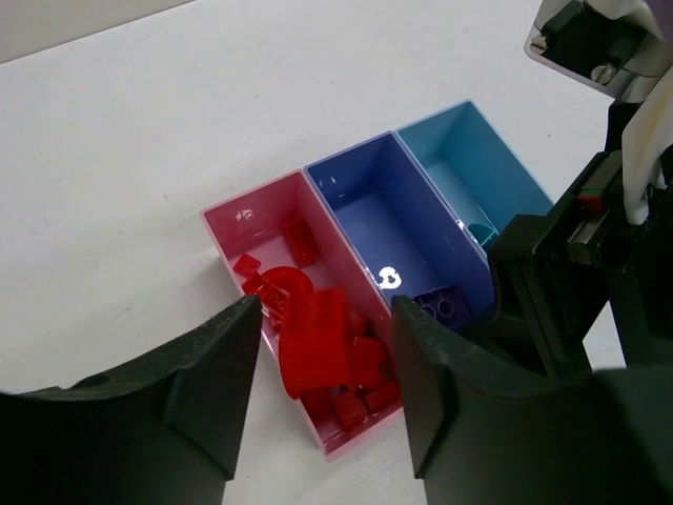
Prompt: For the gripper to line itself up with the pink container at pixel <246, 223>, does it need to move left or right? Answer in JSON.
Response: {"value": "left"}

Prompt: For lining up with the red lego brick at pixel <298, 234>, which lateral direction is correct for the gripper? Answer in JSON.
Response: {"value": "left"}

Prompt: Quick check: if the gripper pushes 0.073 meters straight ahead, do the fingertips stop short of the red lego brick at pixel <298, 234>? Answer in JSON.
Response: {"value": true}

